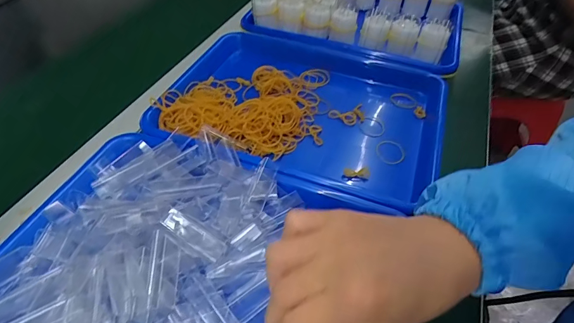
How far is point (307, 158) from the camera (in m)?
0.452
